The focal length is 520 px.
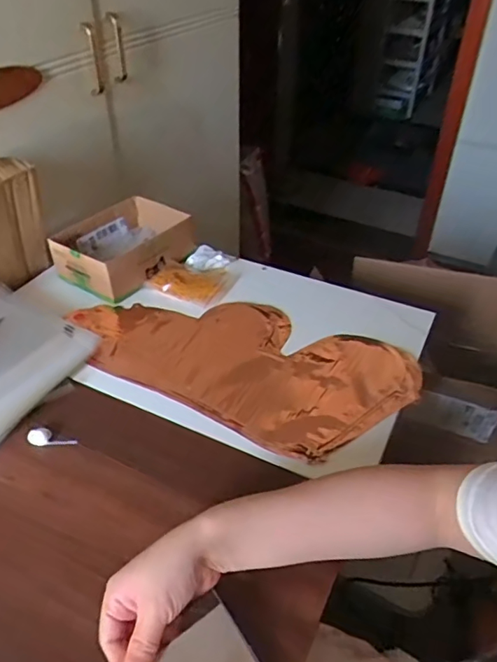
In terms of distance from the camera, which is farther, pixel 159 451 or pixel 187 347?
pixel 187 347

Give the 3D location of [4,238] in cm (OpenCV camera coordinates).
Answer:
(-34.7, -13.1, 74.3)

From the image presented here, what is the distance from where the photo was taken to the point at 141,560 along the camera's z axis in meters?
0.40

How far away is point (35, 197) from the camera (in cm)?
75.6

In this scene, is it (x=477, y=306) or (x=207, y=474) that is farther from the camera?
(x=477, y=306)

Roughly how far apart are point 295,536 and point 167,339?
1.260 feet

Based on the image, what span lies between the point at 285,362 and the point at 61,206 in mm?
614

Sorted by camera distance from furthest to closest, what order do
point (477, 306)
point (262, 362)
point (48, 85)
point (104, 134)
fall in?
point (477, 306), point (104, 134), point (48, 85), point (262, 362)

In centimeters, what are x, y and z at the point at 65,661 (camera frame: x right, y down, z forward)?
(-14.4, 26.0, 41.1)

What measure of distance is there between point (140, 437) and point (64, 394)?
0.366 ft

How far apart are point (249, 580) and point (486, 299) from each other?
0.80 metres

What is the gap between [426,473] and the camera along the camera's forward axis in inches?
17.51

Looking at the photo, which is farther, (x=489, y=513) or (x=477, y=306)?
(x=477, y=306)

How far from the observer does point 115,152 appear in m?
0.99

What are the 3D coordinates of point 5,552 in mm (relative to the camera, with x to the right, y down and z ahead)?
(-226, 206, 486)

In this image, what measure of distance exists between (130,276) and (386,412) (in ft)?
1.36

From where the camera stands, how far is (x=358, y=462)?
57.0 centimetres

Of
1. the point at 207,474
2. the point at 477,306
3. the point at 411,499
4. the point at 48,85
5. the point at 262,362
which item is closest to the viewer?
the point at 411,499

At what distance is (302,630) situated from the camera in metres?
0.43

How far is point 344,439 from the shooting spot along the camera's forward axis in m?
0.58

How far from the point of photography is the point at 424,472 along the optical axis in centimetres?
44.7

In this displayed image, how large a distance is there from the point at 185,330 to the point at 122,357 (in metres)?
0.10

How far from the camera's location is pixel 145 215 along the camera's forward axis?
35.04 inches
